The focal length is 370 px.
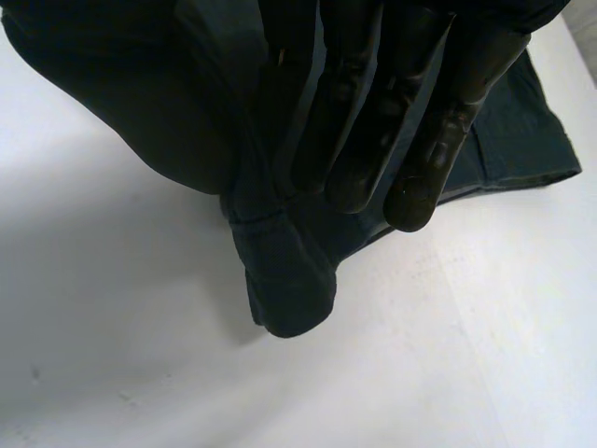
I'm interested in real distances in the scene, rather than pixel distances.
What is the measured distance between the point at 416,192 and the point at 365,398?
127 millimetres

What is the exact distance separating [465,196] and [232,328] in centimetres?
21.8

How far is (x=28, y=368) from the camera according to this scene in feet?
0.41

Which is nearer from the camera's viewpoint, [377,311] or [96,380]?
[96,380]

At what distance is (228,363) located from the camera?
15.9 cm

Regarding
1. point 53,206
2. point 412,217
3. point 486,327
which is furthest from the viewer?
point 486,327

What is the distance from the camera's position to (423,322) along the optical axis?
0.742ft

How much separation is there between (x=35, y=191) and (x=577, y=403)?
0.40m

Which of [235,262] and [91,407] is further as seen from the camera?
[235,262]

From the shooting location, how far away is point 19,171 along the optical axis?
142 millimetres

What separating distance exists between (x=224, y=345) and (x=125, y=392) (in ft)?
0.14

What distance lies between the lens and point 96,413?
0.13 metres

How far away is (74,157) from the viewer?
0.502ft

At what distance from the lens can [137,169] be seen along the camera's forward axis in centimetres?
16.5

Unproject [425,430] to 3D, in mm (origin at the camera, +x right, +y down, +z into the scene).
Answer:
(73, 118, 205)

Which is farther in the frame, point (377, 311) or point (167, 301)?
point (377, 311)

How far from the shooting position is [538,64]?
47.3 centimetres

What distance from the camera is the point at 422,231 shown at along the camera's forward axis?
0.820ft

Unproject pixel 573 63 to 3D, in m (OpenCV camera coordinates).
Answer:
(0.426, -0.241, 0.558)

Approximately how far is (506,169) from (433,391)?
0.19 meters

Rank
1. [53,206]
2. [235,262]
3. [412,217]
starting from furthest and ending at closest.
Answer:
[235,262] > [53,206] > [412,217]

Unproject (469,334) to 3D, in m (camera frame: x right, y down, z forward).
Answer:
(0.118, 0.077, 0.246)

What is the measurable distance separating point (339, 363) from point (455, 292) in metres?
0.11
